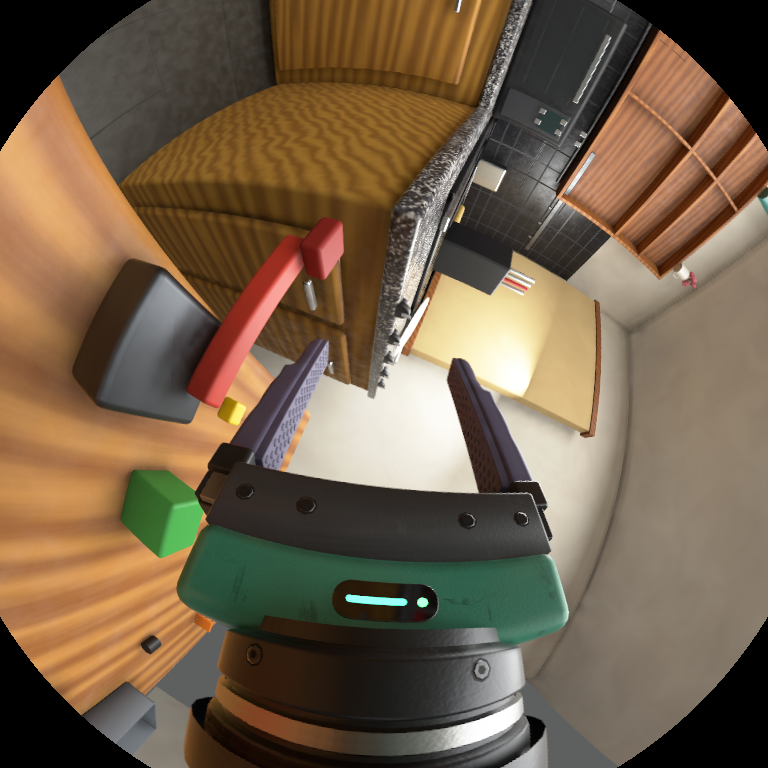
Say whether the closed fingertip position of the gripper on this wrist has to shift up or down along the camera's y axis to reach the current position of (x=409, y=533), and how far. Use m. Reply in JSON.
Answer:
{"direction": "down", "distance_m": 0.047}

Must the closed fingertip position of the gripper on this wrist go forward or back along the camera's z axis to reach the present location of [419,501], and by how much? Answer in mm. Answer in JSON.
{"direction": "back", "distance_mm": 108}

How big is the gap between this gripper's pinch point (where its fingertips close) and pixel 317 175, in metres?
0.35

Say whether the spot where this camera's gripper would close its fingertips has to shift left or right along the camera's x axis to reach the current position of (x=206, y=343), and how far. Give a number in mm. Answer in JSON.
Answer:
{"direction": "left", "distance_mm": 116}

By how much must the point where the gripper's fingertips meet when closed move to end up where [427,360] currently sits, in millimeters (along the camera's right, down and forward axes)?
(242, -118, 1343)

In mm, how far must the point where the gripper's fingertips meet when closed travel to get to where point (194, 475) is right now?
257

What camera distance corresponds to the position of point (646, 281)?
4.481ft

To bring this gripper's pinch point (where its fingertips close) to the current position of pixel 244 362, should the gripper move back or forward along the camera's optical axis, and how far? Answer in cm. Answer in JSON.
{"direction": "forward", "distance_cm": 11.2}

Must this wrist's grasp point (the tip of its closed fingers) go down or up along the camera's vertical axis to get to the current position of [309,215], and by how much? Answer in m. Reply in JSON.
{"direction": "up", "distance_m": 0.248}

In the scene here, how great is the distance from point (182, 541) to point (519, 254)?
7.586 ft

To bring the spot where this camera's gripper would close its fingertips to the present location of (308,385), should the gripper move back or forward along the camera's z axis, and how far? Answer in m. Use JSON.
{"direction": "back", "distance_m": 0.040}

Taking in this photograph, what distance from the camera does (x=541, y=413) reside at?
160.2cm

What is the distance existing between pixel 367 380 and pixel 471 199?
5.197ft

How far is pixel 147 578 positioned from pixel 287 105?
103.7cm

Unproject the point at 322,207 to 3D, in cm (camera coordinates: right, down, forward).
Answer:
(-9.0, -25.9, 33.2)

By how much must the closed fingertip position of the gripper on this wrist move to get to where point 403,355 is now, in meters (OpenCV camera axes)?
(0.114, -0.157, 1.453)

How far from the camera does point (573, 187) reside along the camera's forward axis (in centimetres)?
108.7

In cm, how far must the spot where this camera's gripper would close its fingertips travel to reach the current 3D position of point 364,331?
52.0

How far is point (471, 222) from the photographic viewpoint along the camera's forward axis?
177.1 centimetres

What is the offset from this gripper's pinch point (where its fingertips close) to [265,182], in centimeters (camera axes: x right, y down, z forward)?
(-18.7, -29.8, 14.2)
